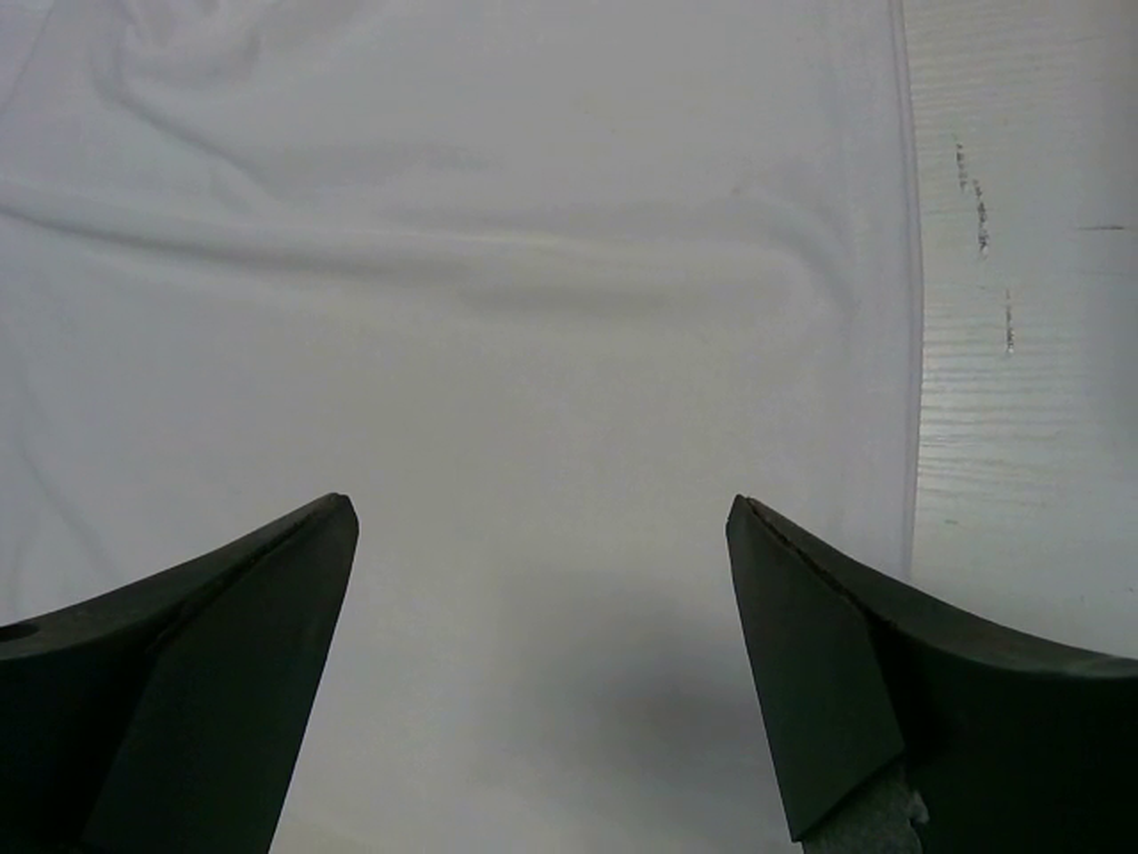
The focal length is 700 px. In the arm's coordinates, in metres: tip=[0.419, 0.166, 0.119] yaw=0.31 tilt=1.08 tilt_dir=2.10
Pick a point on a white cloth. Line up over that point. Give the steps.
White cloth: pixel (539, 276)
Spot straight below the gripper: (659, 526)
Error right in the image ≈ -0.045 m
Error up in the image ≈ 0.095 m
Image right, in the arm's axes = (cos(yaw), sin(yaw)) = (cos(0.31), sin(0.31)) = (0.952, 0.305)
Image up, in the arm's axes = (-sin(yaw), cos(yaw)) = (-0.305, 0.952)
Move = error right × image right + error up × image up = -0.045 × (0.952, 0.305) + 0.095 × (-0.305, 0.952) = (-0.072, 0.077) m
Goal = tip + move = (0.419, 0.166) + (-0.072, 0.077) = (0.347, 0.243) m
Length of the move = √((-0.072)² + 0.077²) = 0.105 m
Lined up already (within 0.02 m)? 0.105 ≥ 0.02, so no
